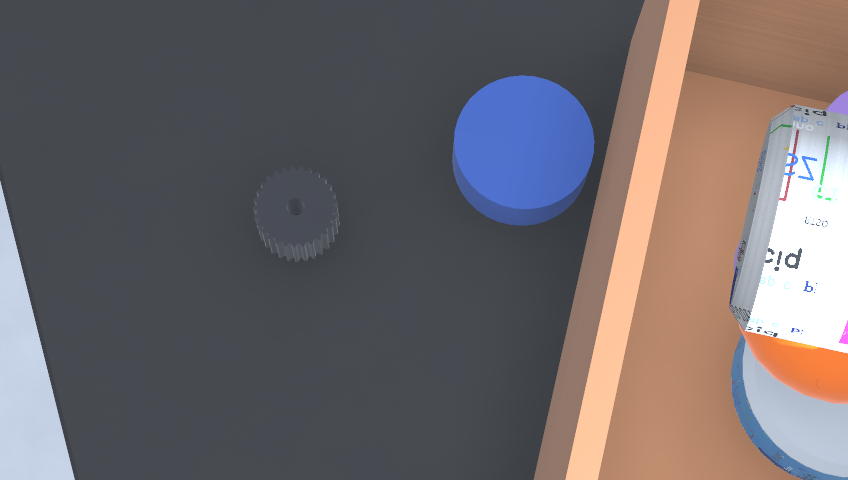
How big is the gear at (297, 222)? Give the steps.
Physical size ≈ 3.8 cm
Edges: (291, 167), (301, 257)
Size in the image = sqrt((301 - 291)^2 + (257 - 167)^2) = 91 px
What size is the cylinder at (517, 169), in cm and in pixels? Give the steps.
Physical size ≈ 6.2 cm
Edges: (504, 222), (540, 78)
Size in the image = sqrt((540 - 504)^2 + (222 - 78)^2) = 148 px
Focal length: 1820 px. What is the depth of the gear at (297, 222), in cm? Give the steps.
Depth = focal length * physical size / size in the image = 1820 * 3.8 / 91 = 76.0 cm
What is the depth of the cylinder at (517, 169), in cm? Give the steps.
Depth = focal length * physical size / size in the image = 1820 * 6.2 / 148 = 76.2 cm
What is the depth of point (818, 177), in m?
0.550
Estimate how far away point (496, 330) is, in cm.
76.4
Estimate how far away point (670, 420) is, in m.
0.752
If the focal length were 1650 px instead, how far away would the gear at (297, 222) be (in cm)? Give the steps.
Depth = focal length * physical size / size in the image = 1650 * 3.8 / 91 = 68.9 cm
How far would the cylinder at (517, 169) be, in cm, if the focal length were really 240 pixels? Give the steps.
Depth = focal length * physical size / size in the image = 240 * 6.2 / 148 = 10.1 cm
